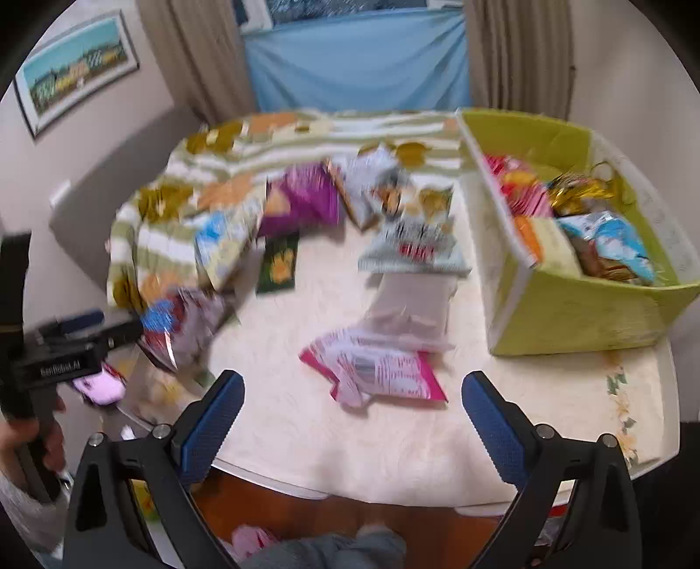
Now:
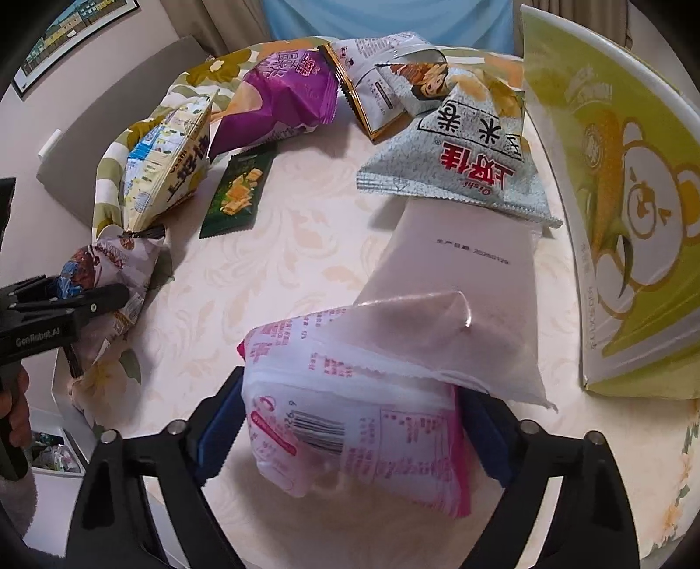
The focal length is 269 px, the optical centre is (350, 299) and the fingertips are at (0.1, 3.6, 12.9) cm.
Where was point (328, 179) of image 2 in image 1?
[337, 259]
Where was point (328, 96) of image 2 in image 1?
[332, 203]
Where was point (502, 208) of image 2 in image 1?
[433, 269]
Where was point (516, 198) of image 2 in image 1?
[441, 261]
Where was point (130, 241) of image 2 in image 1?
[211, 295]
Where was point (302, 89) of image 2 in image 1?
[316, 201]
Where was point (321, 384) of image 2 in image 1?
[357, 349]
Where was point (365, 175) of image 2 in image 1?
[361, 263]
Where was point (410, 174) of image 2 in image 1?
[384, 260]
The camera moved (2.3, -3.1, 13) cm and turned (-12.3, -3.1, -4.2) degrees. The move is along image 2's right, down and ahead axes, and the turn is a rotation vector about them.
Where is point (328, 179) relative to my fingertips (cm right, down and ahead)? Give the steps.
Match in image 1: (337, 259)
Lens distortion: small
With the camera's turn undone = (337, 259) rotated by (12.3, 3.1, 4.2) degrees = (357, 197)
Shift in x = 357 - 328 = 29 px
Pixels from centre = 357 - 350 = 7 px
Depth = (focal length × move right - pixels from centre × move ahead) / shift = (269 × 2.3 - 7 × 13) / 29 = (618.7 - 91) / 29 = 527.7 / 29 = 18.2 cm
Right of the camera ≈ -1.6 cm
Down from the camera ≈ -8.7 cm
Offset = (right, down, depth) - fingertips = (-1.6, -8.7, 18.2) - (0.1, 3.6, 12.9) = (-1.7, -12.3, 5.3) cm
Would closing now pinch that exact spot? no
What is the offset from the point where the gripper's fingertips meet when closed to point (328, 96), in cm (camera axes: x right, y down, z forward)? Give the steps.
Match in image 1: (332, 203)
Lens distortion: too large to triangulate
Estimated depth ≈ 16.3 cm
Right of the camera ≈ -1.6 cm
Down from the camera ≈ -15.5 cm
Offset = (right, down, depth) - fingertips = (-1.6, -15.5, 16.3) - (0.1, 3.6, 12.9) = (-1.7, -19.1, 3.4) cm
Would closing now pinch that exact spot? no
